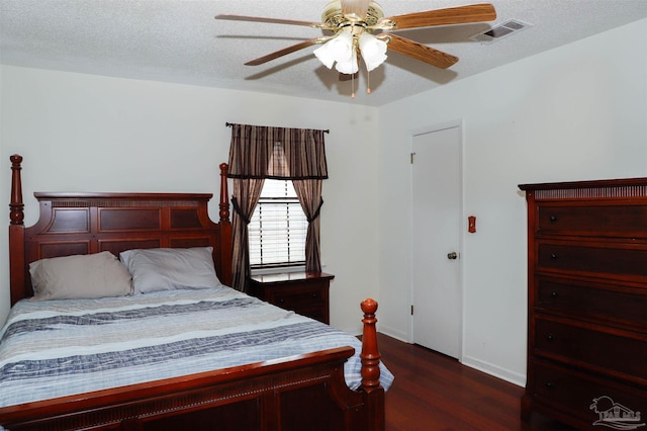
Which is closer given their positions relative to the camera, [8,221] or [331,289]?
[8,221]

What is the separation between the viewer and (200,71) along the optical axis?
12.4ft

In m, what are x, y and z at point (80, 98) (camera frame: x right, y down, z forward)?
(-2.05, -0.98, 3.75)

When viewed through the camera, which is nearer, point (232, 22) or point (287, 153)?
point (232, 22)

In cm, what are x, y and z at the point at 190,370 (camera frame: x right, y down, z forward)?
(-55, 64, 183)

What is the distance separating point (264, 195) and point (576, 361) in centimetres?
303

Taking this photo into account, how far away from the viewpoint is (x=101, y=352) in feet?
6.51

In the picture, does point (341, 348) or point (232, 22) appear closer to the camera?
point (341, 348)

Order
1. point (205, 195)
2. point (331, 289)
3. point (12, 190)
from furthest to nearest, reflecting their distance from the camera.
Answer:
1. point (331, 289)
2. point (205, 195)
3. point (12, 190)

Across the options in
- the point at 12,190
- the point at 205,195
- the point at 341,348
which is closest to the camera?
the point at 341,348

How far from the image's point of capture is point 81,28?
2861 mm

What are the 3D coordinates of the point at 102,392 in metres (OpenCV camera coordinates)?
(-0.79, 0.63, 1.60)

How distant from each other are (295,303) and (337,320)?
35.2 inches

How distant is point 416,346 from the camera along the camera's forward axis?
459 centimetres

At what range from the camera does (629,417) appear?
243 centimetres

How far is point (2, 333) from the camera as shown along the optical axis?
2.62 m

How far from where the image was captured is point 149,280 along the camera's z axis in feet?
11.1

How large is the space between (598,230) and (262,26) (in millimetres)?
2379

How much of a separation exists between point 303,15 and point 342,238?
274cm

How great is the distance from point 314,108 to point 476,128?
5.69 feet

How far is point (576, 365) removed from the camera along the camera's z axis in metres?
2.65

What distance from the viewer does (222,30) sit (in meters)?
2.93

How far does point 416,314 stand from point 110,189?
10.4 ft
